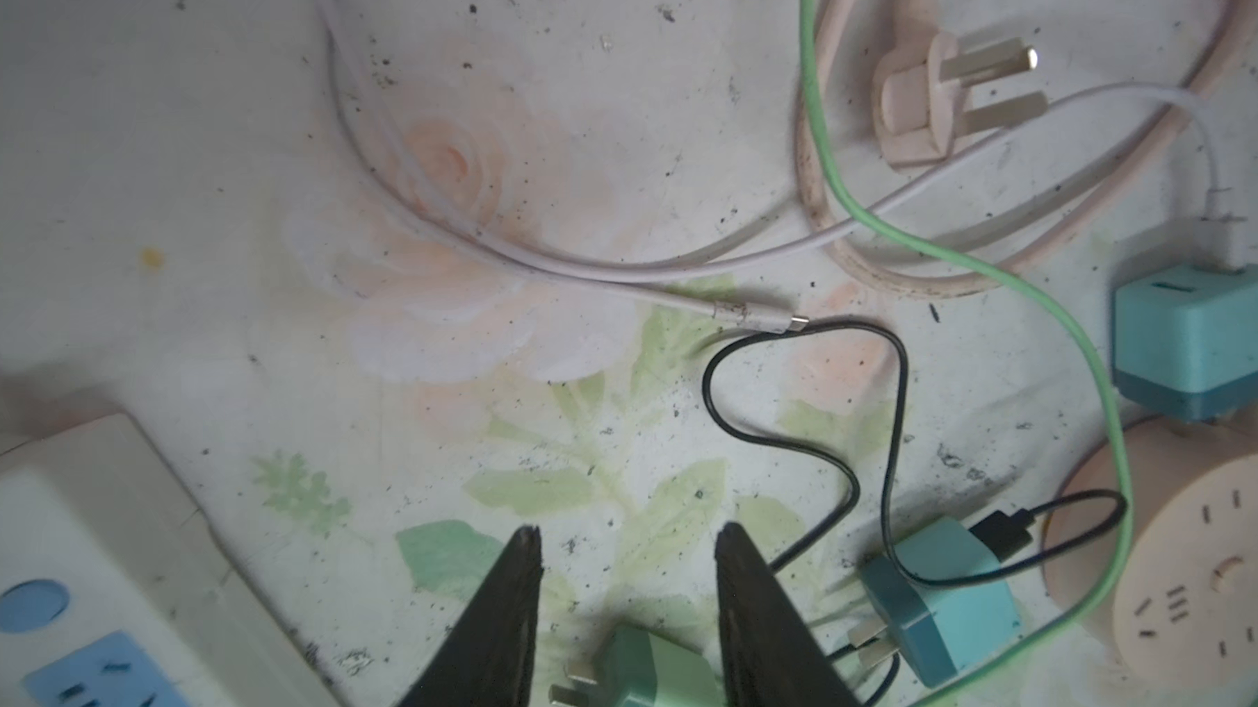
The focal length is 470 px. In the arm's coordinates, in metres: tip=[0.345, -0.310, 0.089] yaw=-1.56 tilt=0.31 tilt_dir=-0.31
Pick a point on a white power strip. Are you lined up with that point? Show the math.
White power strip: at (94, 521)
Spot straight below the gripper: (605, 401)
Gap right in the picture ~ -0.142 m
Gap up in the picture ~ -0.016 m
Picture right, in the arm's axes = (cos(yaw), sin(yaw)) = (cos(-1.56), sin(-1.56)) = (0.011, -1.000)
Picture up, in the arm's axes = (-sin(yaw), cos(yaw)) = (1.000, 0.011)
Move = gap right * picture right + gap up * picture up = -0.142 * (0.011, -1.000) + (-0.016) * (1.000, 0.011) = (-0.018, 0.142) m
New position = tip + move = (0.345, -0.310) + (-0.018, 0.142) = (0.327, -0.168) m
Distance to move = sqrt((-0.018)**2 + 0.142**2) = 0.143 m
Lined up (within 0.02 m)? 0.143 >= 0.02, so no
